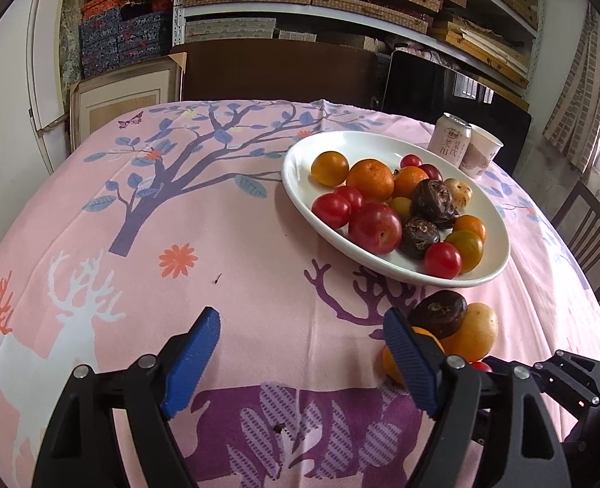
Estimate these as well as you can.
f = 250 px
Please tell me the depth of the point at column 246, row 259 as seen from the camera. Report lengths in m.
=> 0.187
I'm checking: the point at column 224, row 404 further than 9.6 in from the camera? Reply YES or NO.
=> NO
